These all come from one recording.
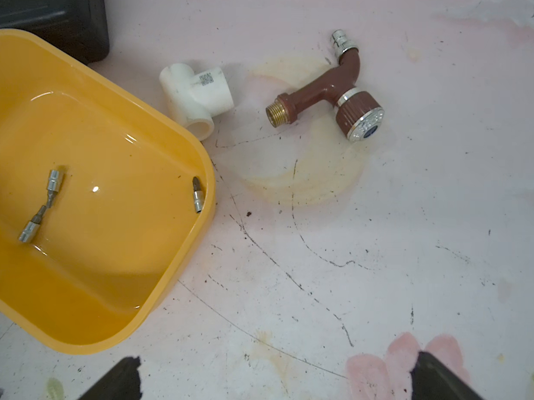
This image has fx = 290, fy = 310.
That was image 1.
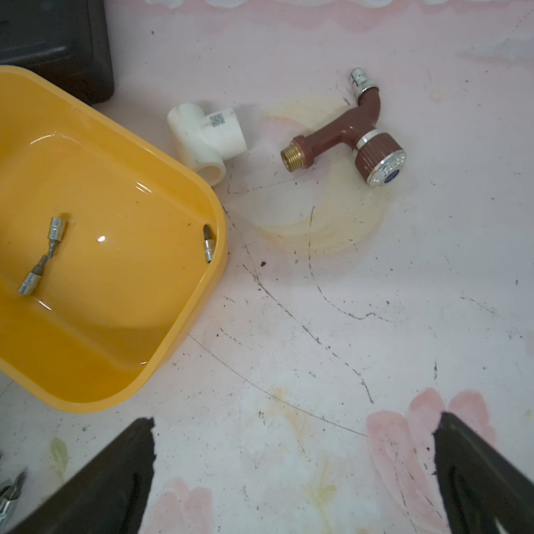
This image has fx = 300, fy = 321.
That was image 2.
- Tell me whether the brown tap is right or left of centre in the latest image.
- Right.
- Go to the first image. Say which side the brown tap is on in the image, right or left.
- Right.
